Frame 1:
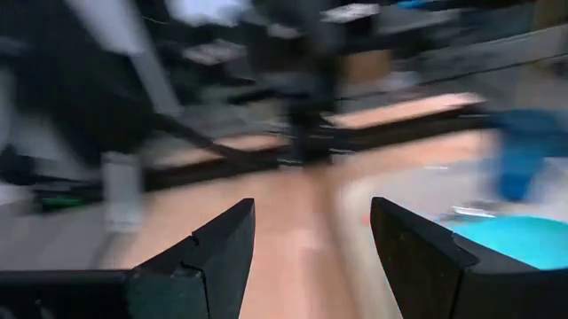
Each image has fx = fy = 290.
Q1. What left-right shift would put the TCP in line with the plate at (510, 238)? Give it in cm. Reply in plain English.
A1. That's 25.2cm to the right.

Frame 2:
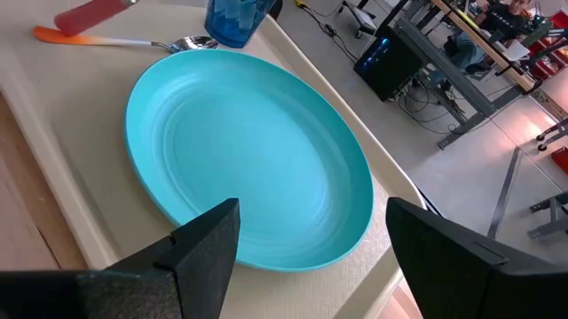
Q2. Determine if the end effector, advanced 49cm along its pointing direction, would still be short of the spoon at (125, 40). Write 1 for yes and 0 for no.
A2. 0

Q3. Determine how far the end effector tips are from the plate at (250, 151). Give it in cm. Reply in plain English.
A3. roughly 19.3cm

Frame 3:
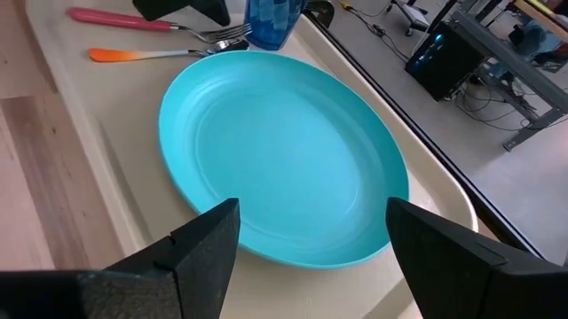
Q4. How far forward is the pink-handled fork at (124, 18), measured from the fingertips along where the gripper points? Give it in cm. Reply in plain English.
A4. The pink-handled fork at (124, 18): 25.3cm.

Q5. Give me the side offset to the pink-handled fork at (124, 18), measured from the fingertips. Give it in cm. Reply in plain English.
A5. 19.5cm to the left or so.

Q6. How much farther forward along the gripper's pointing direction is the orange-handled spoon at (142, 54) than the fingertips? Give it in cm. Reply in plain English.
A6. 22.8cm or so.

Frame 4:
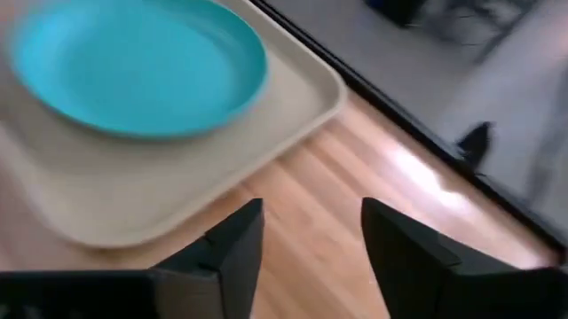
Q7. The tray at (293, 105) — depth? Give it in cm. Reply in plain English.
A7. Looks like 37.7cm.

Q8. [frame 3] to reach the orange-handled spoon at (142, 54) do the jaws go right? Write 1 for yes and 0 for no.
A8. 0

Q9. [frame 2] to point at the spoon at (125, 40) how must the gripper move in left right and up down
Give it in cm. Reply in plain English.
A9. Translate 18.3cm to the left and 6.7cm up.

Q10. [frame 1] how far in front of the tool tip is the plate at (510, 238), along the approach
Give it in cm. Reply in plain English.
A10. That'd be 19.0cm.

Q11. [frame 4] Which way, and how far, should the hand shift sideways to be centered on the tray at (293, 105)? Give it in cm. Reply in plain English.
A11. It's 0.8cm to the left.

